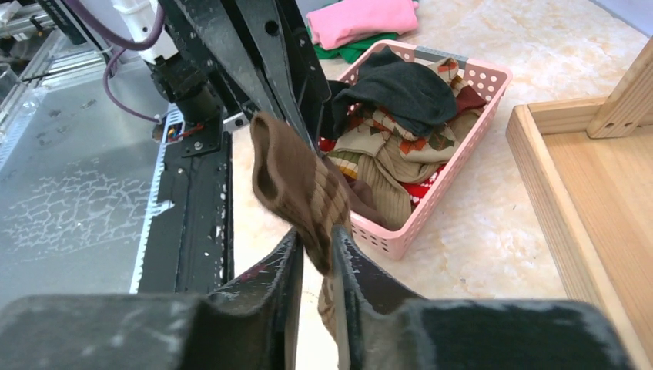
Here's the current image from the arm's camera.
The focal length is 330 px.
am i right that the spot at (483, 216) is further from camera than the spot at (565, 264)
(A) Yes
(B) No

A

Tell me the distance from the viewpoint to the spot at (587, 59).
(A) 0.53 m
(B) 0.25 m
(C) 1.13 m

A

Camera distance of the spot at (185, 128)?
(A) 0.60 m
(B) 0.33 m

A

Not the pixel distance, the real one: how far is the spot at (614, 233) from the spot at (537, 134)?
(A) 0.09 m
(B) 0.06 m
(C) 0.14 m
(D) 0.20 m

C

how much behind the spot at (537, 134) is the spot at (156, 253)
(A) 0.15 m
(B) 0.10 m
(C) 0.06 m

C

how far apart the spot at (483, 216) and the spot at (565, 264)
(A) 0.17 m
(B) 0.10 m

B

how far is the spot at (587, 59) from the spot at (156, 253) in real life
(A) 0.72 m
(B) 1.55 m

A

